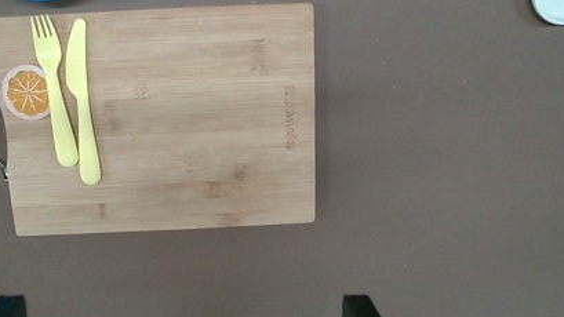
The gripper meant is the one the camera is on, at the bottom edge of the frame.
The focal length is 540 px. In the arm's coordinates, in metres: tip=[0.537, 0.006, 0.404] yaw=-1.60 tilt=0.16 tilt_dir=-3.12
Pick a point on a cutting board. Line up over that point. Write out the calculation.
Cutting board: pixel (204, 95)
Spot straight below the gripper: (205, 72)
Error right in the image: about -0.001 m
Error up in the image: about -0.025 m
Image right, in the arm's axes = (cos(yaw), sin(yaw)) = (cos(-1.60), sin(-1.60)) = (-0.029, -1.000)
Image up, in the arm's axes = (-sin(yaw), cos(yaw)) = (1.000, -0.029)
Move = error right * image right + error up * image up = -0.001 * (-0.029, -1.000) + (-0.025) * (1.000, -0.029) = (-0.025, 0.002) m
New position = tip + move = (0.537, 0.006) + (-0.025, 0.002) = (0.512, 0.008) m
Distance to move = sqrt((-0.025)^2 + 0.002^2) = 0.025 m
Lined up already (within 0.02 m)? 0.025 >= 0.02, so no
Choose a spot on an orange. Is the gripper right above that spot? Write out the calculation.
Orange: pixel (24, 88)
Spot straight below the gripper: (205, 72)
Error right in the image: about -0.185 m
Error up in the image: about -0.011 m
Image right, in the arm's axes = (cos(yaw), sin(yaw)) = (cos(-1.60), sin(-1.60)) = (-0.029, -1.000)
Image up, in the arm's axes = (-sin(yaw), cos(yaw)) = (1.000, -0.029)
Move = error right * image right + error up * image up = -0.185 * (-0.029, -1.000) + (-0.011) * (1.000, -0.029) = (-0.006, 0.185) m
New position = tip + move = (0.537, 0.006) + (-0.006, 0.185) = (0.531, 0.191) m
Distance to move = sqrt((-0.006)^2 + 0.185^2) = 0.185 m
Lined up (within 0.02 m)? 0.185 >= 0.02, so no
